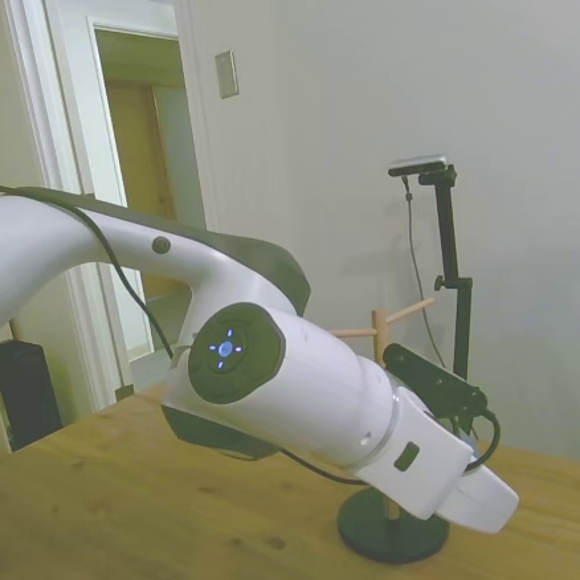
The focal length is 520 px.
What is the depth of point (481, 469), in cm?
36.1
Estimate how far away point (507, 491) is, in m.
0.372
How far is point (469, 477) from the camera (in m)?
0.362
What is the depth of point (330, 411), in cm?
33.2
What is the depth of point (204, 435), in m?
0.378
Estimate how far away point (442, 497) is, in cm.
35.2
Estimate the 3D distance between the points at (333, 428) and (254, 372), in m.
0.074
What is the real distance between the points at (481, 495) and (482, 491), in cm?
0.3
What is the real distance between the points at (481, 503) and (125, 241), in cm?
32.4
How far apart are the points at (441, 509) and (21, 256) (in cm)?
34.0
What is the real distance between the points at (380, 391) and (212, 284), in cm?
15.8
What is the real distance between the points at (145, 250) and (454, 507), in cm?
29.7
